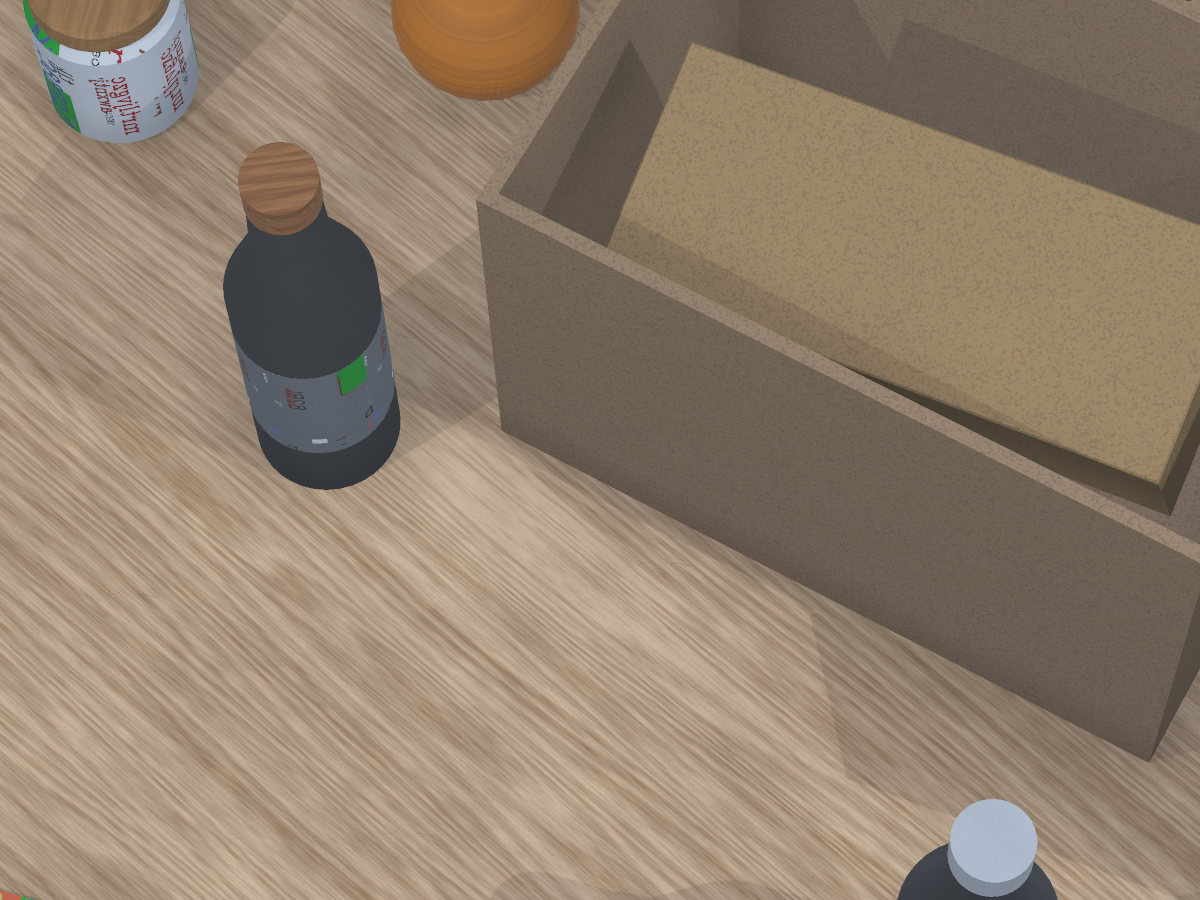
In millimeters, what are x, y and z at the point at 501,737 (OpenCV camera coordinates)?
(-40, 116, 1760)

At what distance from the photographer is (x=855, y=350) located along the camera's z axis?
1.61 meters

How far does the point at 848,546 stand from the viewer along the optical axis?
171.7cm

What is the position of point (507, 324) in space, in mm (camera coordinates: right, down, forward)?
(-36, -49, 1702)

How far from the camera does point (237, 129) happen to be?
186.8 cm

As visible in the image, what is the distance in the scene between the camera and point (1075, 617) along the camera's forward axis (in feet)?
5.43

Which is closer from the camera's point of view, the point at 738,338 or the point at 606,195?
the point at 738,338

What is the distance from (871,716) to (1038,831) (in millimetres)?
82

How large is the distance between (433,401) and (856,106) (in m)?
0.27

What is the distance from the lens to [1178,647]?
64.05 inches

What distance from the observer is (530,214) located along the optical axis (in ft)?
5.27

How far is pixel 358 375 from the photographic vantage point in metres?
1.71

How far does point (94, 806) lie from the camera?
175.3 cm

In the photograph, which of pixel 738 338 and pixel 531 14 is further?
pixel 531 14

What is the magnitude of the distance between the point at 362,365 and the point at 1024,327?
272 millimetres

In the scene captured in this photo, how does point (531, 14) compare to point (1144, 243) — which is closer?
point (1144, 243)

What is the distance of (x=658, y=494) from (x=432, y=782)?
0.15m
